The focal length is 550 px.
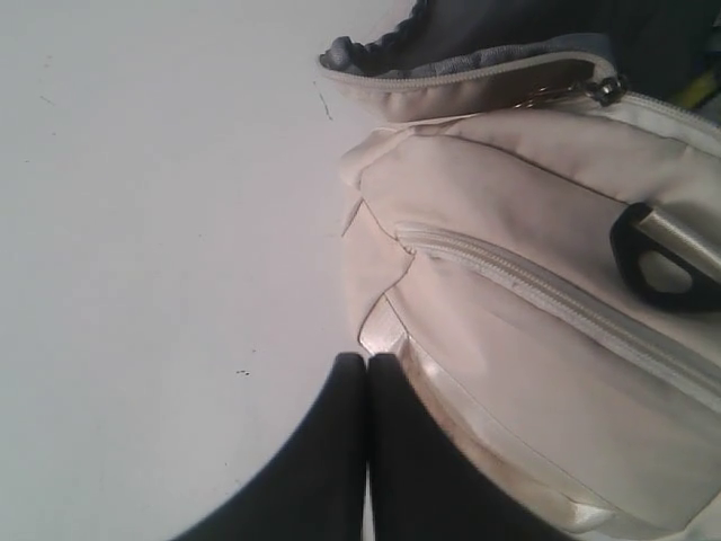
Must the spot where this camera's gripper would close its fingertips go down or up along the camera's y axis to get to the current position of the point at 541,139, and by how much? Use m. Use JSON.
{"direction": "up", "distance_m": 0.073}

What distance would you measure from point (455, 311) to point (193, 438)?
205 mm

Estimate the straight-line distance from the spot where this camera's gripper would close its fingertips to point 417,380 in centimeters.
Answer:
24.0

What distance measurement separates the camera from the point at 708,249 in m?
0.194

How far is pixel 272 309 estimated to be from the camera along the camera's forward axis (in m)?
0.414

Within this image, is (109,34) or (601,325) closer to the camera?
(601,325)

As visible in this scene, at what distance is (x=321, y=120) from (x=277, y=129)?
39 millimetres

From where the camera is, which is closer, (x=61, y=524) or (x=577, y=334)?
(x=577, y=334)

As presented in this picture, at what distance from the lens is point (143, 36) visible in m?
0.539

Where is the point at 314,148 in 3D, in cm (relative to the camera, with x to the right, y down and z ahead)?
(-3.6, -8.2, 46.5)

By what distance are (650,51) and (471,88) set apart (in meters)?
0.135

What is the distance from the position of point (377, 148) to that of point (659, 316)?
0.477ft

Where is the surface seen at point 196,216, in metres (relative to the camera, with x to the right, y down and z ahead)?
(-0.132, -0.023, 0.454)

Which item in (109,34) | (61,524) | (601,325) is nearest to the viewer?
(601,325)

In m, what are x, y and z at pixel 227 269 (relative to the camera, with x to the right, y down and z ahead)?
(-0.102, 0.019, 0.432)

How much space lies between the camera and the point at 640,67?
295 millimetres

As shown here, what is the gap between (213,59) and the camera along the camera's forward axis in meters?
0.516

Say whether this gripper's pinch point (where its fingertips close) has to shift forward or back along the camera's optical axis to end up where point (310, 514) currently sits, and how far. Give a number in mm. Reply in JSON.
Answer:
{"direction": "back", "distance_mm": 56}

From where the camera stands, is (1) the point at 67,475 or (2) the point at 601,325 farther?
(1) the point at 67,475

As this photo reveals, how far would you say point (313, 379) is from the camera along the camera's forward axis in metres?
0.389

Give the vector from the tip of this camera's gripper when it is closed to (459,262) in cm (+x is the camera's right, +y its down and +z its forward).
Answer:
(3.9, -2.5, 10.2)

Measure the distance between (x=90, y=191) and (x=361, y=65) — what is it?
32.9 cm

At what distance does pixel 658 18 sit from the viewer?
296mm

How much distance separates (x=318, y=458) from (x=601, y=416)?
248 millimetres

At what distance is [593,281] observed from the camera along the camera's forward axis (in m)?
0.207

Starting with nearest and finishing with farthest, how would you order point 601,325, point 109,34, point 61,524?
point 601,325 < point 61,524 < point 109,34

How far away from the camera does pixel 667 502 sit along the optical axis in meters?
0.289
